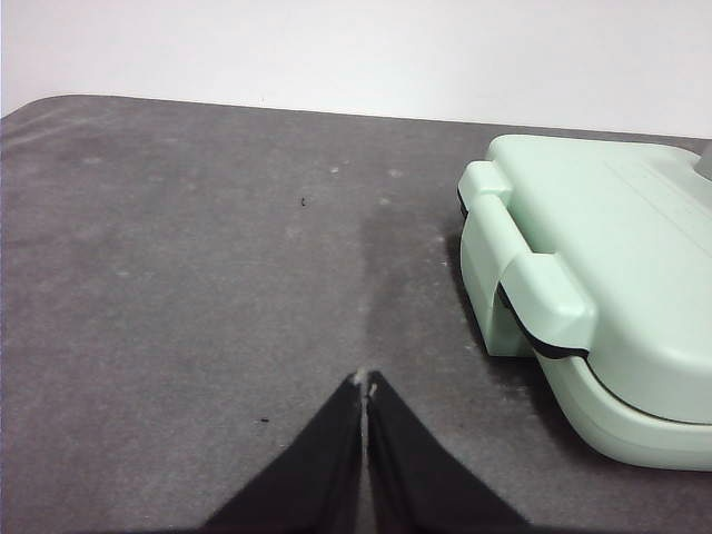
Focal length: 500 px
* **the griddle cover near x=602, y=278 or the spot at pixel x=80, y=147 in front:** The griddle cover near x=602, y=278.
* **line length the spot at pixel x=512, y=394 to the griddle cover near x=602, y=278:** 8.9 cm.
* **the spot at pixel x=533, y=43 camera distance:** 66.1 cm.
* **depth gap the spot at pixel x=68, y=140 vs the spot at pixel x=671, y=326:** 32.6 cm.
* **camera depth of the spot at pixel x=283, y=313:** 32.4 cm.
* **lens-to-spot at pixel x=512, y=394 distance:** 28.2 cm.
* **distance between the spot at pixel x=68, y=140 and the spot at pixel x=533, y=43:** 56.7 cm.
